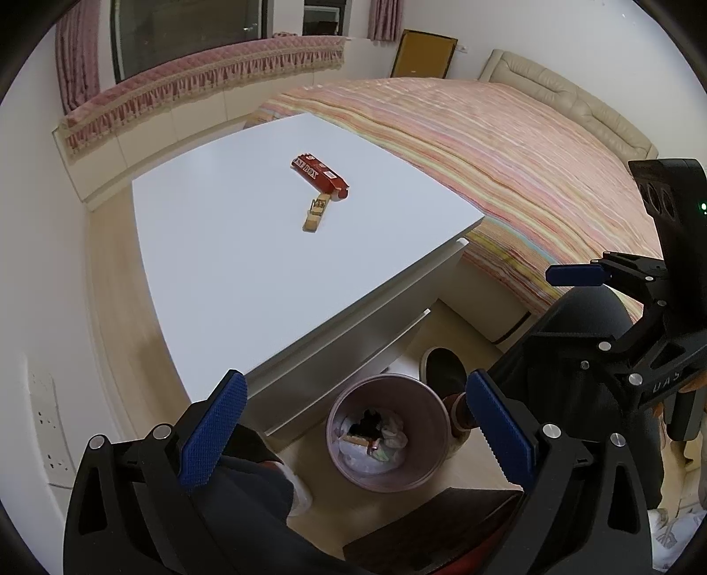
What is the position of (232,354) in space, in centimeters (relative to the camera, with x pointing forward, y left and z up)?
(17.1, 8.6, -3.7)

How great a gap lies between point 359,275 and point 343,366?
15.4 centimetres

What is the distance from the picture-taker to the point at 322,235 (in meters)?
0.24

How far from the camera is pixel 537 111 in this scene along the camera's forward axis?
3.756 ft

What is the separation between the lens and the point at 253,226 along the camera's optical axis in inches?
9.45

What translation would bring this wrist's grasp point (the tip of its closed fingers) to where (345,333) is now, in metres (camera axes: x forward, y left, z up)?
(0.112, 0.010, 0.005)

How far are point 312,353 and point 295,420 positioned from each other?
0.750 ft

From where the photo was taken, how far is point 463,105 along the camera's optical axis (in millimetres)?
840

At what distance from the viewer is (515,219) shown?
446 mm

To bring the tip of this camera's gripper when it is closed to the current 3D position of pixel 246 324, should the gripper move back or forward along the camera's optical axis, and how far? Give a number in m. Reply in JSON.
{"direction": "forward", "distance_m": 0.054}

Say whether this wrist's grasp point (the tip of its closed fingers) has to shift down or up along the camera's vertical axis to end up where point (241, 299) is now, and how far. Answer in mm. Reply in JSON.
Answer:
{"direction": "up", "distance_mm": 36}

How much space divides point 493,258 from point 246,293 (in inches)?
17.13

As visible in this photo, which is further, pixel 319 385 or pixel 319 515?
pixel 319 515

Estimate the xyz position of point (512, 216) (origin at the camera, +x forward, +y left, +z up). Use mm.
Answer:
(450, -305, 163)

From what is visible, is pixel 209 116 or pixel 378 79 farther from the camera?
pixel 209 116

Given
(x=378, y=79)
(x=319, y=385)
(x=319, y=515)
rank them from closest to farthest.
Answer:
(x=319, y=385) < (x=319, y=515) < (x=378, y=79)

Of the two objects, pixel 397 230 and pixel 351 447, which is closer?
pixel 397 230

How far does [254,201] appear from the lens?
10.31 inches

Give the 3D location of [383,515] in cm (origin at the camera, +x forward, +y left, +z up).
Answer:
(46.6, -5.9, -48.2)

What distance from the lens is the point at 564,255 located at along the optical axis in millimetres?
404

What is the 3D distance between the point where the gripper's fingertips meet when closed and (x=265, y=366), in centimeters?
8.1

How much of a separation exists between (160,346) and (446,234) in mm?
788

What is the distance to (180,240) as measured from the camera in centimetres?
22.4

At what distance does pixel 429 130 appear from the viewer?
1.978ft

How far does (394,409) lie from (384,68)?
3.17 m

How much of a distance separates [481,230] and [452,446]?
18.02 inches

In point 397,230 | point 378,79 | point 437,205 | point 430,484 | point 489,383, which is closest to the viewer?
point 489,383
